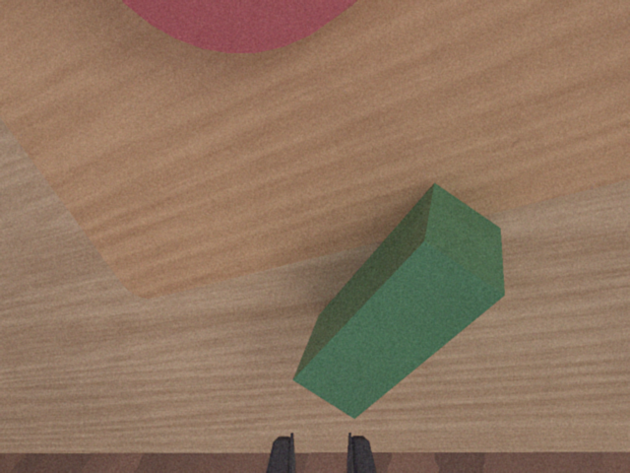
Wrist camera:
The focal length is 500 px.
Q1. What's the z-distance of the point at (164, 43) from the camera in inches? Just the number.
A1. 7.4

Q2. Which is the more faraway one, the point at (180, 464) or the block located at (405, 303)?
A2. point at (180, 464)

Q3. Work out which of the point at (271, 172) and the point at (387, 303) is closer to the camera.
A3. point at (387, 303)

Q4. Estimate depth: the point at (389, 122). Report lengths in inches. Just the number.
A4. 7.1

